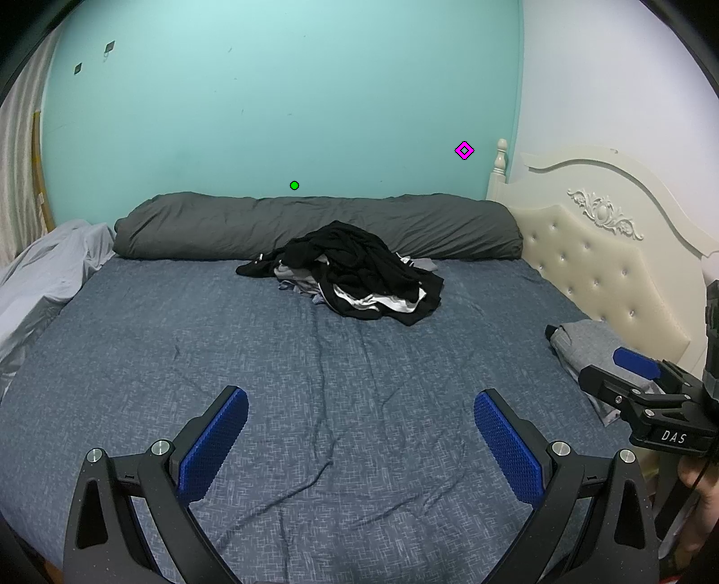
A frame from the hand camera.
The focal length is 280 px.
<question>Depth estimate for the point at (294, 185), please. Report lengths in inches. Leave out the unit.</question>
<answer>47.7</answer>
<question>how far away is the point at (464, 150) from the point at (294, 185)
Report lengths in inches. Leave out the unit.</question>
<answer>35.7</answer>
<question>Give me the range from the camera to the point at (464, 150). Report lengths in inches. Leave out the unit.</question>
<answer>48.5</answer>
